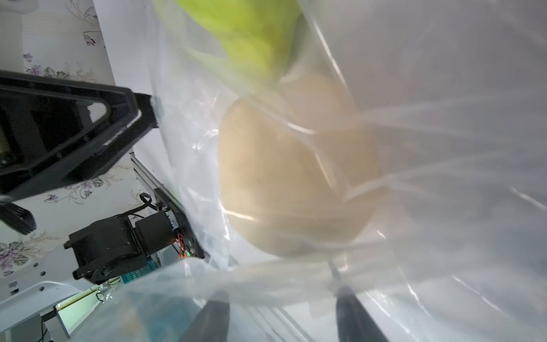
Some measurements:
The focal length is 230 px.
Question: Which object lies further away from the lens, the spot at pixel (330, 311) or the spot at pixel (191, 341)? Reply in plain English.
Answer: The spot at pixel (330, 311) is further.

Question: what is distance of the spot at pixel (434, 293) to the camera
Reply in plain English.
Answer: The depth is 4.7 in.

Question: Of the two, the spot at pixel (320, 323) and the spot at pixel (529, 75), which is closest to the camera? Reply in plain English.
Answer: The spot at pixel (529, 75), by the look of it.

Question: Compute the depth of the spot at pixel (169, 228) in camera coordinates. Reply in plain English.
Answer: Somewhere near 16.5 in.

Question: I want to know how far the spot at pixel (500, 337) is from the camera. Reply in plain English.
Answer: It's about 3.9 in away.

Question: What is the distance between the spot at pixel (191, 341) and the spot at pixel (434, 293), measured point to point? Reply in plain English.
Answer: I get 4.7 in.

